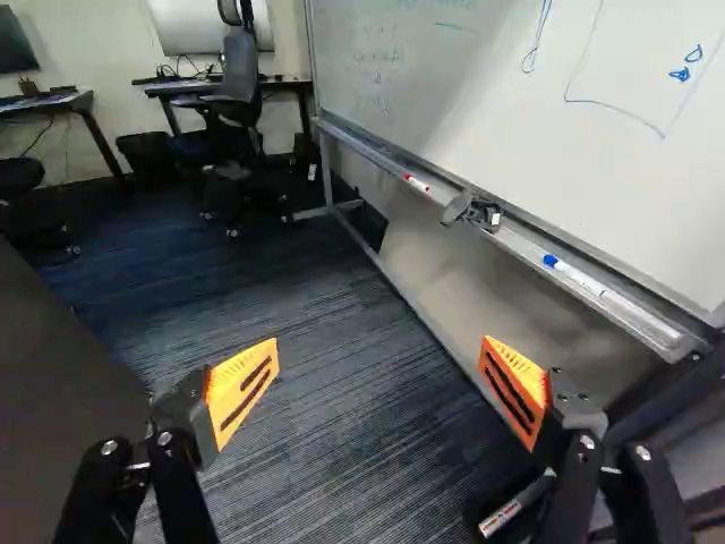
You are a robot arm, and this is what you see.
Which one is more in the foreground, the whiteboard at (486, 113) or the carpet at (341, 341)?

the whiteboard

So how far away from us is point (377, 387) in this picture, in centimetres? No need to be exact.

106cm

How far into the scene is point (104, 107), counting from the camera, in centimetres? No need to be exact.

207cm

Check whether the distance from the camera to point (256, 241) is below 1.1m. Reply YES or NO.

NO

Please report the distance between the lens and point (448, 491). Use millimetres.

814mm

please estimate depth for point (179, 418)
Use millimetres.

108mm

